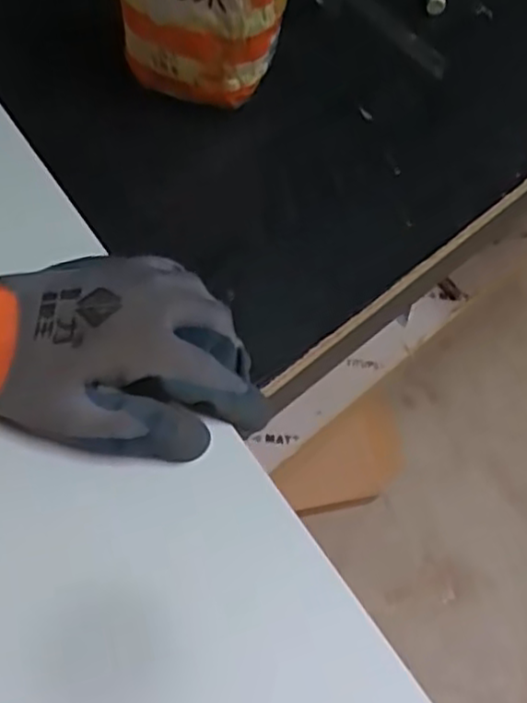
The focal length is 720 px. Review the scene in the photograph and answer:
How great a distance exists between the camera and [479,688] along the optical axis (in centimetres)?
109.4

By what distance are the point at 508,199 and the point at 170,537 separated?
0.954 feet

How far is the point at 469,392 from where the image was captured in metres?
1.235

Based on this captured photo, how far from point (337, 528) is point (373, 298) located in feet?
2.583

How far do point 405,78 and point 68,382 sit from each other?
319 millimetres

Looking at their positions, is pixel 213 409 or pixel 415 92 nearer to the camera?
pixel 213 409

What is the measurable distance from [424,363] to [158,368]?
959mm

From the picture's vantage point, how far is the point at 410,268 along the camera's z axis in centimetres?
41.6

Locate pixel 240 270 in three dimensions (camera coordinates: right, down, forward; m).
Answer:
(-0.014, -0.048, 0.423)

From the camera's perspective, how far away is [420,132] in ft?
1.522

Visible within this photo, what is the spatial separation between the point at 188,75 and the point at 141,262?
0.133 m

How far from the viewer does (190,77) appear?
417 mm

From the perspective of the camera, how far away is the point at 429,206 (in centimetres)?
43.9

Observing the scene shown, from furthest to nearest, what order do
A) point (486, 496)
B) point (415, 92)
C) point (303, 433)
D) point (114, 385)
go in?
point (486, 496) > point (303, 433) > point (415, 92) > point (114, 385)

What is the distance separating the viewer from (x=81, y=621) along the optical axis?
0.339 m

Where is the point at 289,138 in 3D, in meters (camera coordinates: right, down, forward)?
(0.016, -0.133, 0.443)

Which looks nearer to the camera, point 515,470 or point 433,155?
point 433,155

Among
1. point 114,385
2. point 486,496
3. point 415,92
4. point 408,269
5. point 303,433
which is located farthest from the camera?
point 486,496

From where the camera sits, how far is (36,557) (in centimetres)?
34.0

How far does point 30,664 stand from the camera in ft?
1.099

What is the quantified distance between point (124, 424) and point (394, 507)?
35.40 inches

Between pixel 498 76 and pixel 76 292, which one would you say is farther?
pixel 498 76

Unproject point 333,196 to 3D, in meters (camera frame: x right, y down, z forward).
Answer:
(0.043, -0.095, 0.438)
